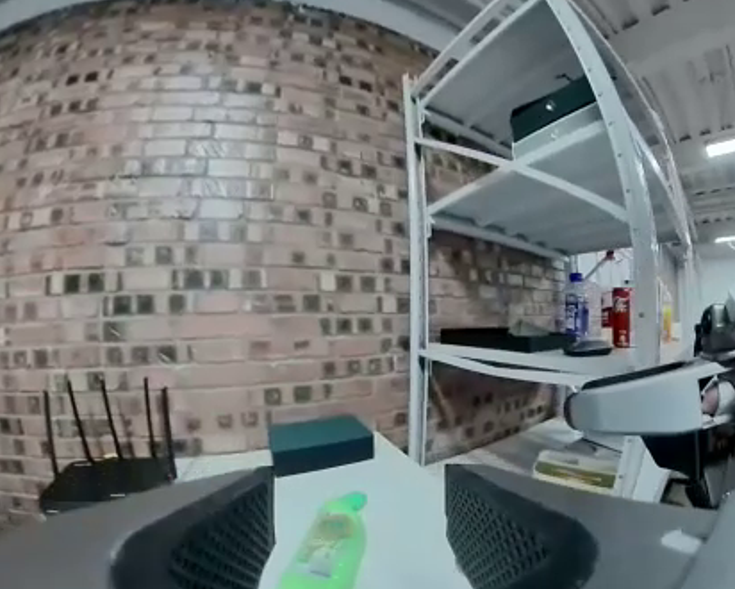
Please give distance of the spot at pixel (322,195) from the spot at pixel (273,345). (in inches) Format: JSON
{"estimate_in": 16.9}
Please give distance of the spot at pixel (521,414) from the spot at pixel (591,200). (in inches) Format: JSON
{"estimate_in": 40.1}
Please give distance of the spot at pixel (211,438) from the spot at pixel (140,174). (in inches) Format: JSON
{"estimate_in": 27.2}
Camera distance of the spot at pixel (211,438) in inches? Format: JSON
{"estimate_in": 21.5}
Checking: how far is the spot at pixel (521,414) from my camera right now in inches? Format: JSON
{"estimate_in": 40.3}
